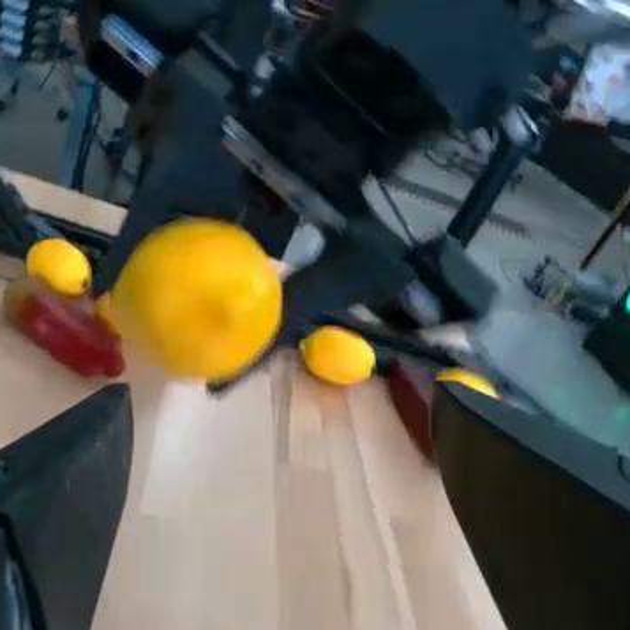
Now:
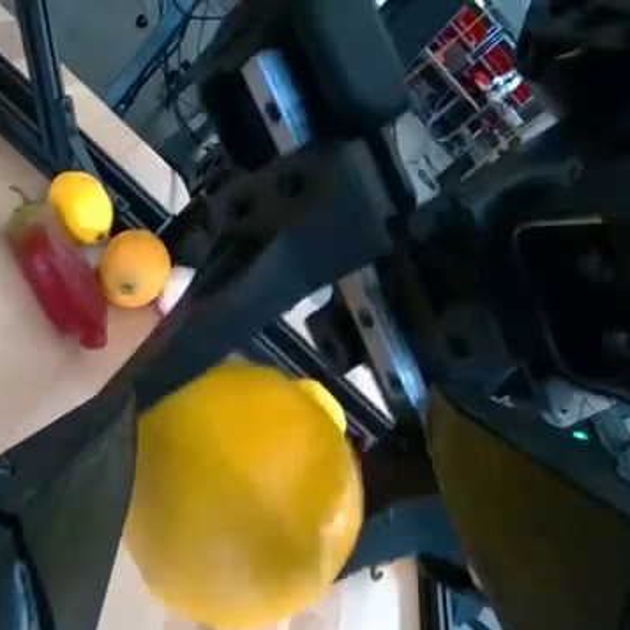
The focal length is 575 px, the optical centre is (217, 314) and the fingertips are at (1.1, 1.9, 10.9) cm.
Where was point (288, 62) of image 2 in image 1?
[124, 18]
